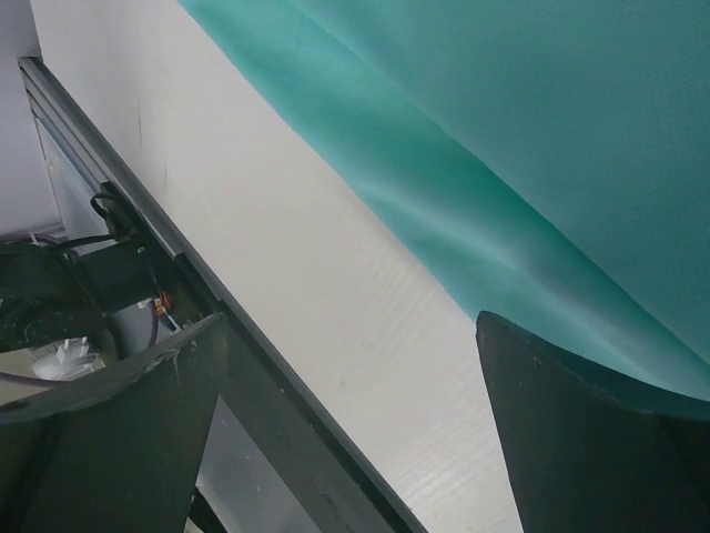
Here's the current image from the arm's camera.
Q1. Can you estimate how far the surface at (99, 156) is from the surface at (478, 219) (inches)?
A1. The real-world distance between the surface at (478, 219) and the surface at (99, 156) is approximately 17.0 inches.

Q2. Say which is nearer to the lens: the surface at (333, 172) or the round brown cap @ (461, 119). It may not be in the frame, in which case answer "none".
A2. none

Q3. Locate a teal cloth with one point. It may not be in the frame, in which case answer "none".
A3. (500, 133)

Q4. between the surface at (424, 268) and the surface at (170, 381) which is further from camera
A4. Comparing how far the surface at (424, 268) and the surface at (170, 381) are from the camera, the farther is the surface at (424, 268).

